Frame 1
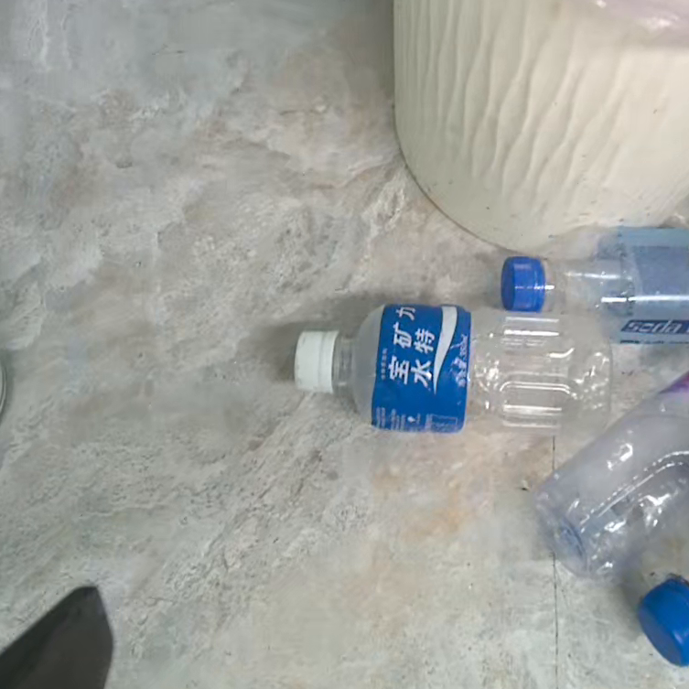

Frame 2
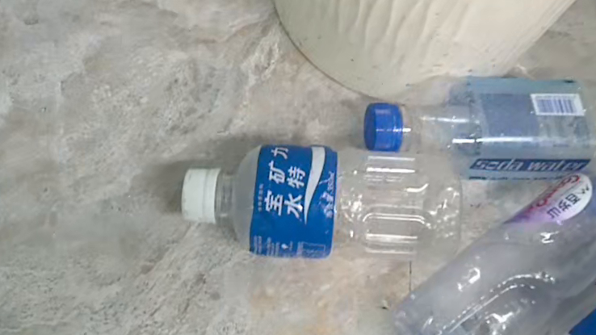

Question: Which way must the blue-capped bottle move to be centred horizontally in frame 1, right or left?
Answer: Left

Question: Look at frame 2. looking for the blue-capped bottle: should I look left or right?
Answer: Right

